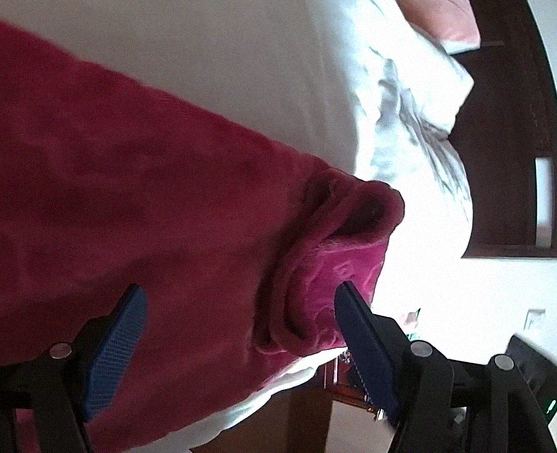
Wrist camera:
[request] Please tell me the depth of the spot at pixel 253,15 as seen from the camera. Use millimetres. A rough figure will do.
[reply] 215 millimetres
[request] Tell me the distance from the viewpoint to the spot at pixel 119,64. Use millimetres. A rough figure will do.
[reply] 141 millimetres
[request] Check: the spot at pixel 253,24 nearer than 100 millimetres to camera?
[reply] no
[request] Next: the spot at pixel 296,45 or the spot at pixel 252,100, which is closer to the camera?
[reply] the spot at pixel 252,100
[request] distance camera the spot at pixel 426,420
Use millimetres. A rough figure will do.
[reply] 53 millimetres
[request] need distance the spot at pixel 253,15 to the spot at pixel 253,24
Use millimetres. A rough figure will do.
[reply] 9 millimetres
